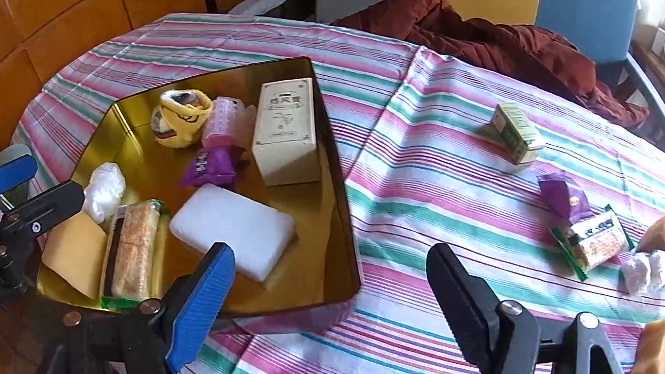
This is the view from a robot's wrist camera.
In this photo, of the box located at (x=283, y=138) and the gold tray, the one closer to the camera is the gold tray.
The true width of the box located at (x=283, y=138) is 5.3 centimetres.
